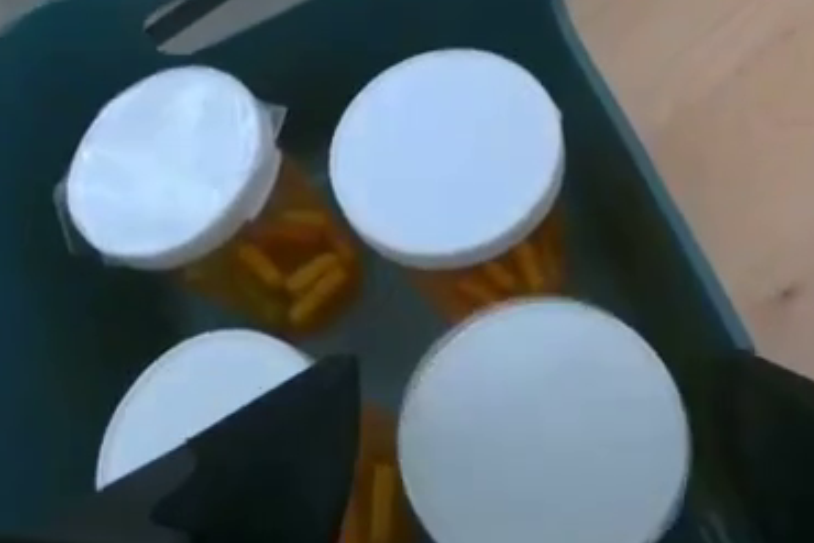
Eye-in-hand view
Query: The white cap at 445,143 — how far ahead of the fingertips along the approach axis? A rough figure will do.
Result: approx. 3 cm
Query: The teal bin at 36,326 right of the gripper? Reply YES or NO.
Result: NO
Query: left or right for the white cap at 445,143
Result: left
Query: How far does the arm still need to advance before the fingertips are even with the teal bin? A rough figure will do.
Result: approx. 4 cm
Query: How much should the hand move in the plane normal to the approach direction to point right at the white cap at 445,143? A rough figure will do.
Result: left by 2 cm; up by 3 cm
